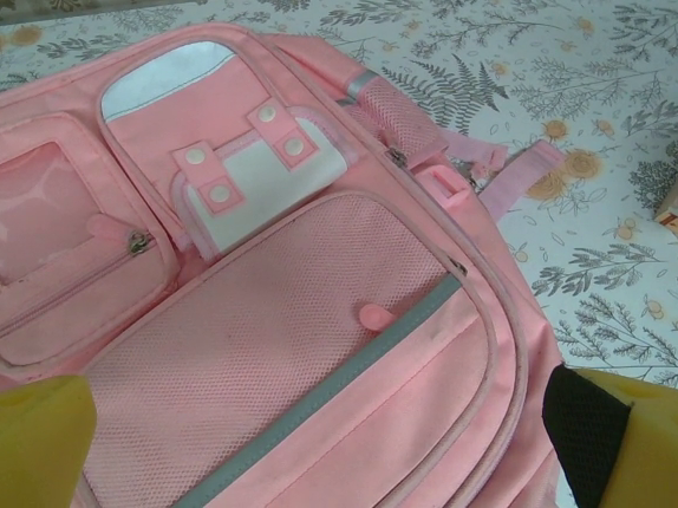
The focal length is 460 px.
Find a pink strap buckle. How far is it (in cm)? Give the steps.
Pixel: (203, 168)
Edge pixels: (192, 186), (223, 166)
Size in the image = √((223 − 192)² + (186 − 166)²) = 37 px
True size ≈ 2.4 cm
Depth = focal length × true size / size in the image = 460 × 2.4 / 37 = 29.8 cm
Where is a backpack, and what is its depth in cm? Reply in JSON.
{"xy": [208, 219], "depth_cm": 28.9}
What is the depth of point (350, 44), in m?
0.45
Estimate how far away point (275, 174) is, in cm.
30.5
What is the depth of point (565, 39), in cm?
45.8
